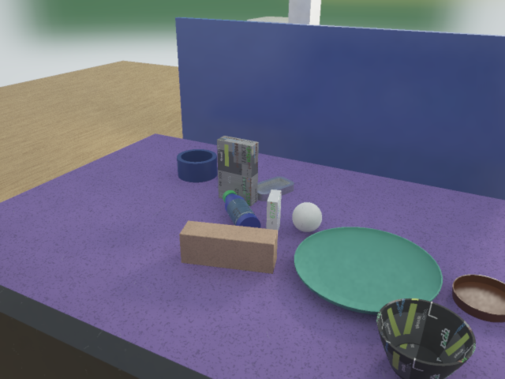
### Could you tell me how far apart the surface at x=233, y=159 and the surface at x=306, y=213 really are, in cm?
around 20.0 cm

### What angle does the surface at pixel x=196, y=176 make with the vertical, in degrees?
around 0 degrees

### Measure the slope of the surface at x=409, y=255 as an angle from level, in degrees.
around 20 degrees

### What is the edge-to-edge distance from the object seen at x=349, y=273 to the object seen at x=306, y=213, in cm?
around 1.9 cm

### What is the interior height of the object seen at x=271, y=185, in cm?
around 0.8 cm

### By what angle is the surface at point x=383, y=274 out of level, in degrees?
around 0 degrees

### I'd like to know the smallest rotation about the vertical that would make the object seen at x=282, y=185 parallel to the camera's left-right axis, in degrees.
around 39 degrees

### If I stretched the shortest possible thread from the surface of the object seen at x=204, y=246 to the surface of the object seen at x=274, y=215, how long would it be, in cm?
around 6.6 cm

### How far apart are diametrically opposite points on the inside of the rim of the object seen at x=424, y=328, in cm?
around 10.6 cm

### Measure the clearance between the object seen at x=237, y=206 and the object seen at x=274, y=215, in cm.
around 1.1 cm

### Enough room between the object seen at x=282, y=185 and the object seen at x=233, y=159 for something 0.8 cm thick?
no

